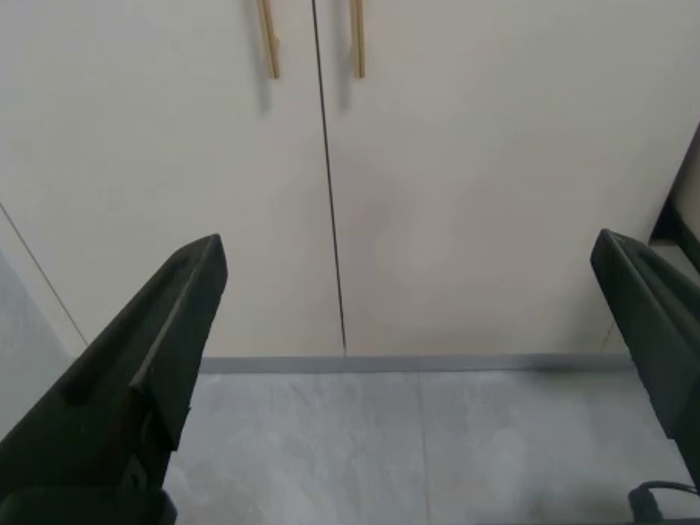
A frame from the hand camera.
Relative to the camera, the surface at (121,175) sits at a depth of 20.4in.
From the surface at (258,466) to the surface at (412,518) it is 9.1in.
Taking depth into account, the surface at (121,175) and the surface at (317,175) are 7.8in apart.
